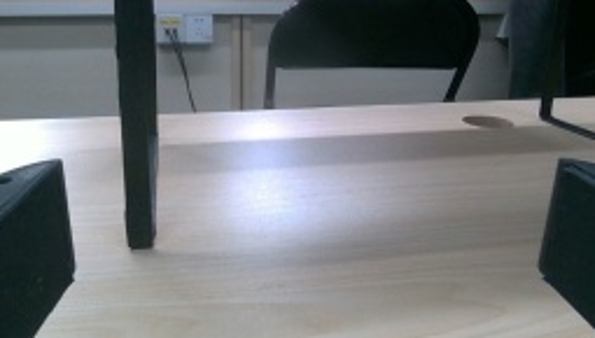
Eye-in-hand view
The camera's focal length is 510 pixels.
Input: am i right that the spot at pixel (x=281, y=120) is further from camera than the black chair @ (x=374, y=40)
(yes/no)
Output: No.
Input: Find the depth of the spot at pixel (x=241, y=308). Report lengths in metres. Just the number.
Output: 0.214
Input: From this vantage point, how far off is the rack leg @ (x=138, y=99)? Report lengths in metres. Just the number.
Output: 0.222
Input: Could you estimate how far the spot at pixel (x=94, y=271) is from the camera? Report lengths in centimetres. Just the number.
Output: 23.4
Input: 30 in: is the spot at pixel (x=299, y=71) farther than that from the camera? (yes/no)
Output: Yes.
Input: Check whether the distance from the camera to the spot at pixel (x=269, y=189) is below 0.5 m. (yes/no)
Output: Yes.
